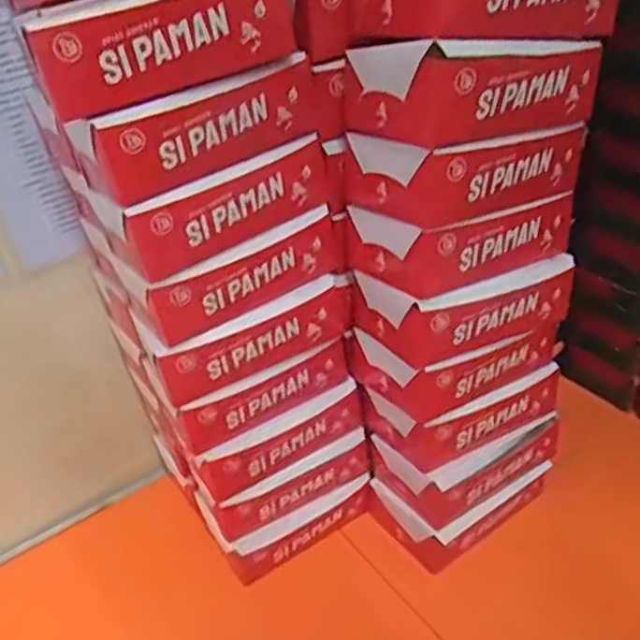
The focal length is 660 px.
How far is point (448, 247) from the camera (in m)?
0.563
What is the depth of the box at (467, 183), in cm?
56.7
